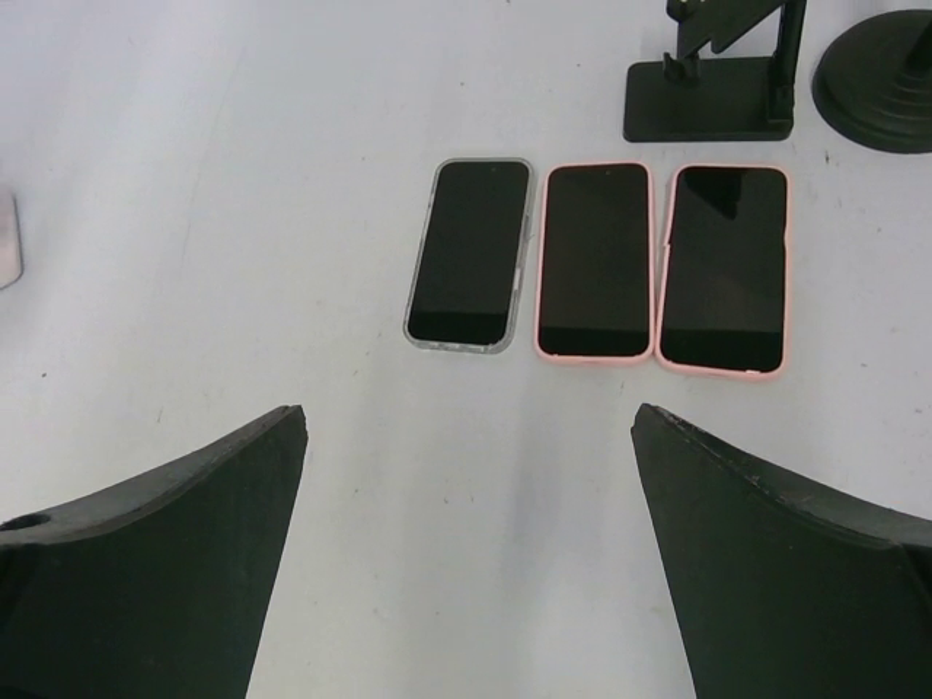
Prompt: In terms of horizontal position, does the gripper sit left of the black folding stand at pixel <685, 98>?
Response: Yes.

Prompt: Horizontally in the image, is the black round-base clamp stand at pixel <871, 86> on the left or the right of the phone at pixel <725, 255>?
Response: right

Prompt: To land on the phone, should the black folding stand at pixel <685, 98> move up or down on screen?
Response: down

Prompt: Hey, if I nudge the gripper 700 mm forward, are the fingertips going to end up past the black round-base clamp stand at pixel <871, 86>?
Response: Yes.

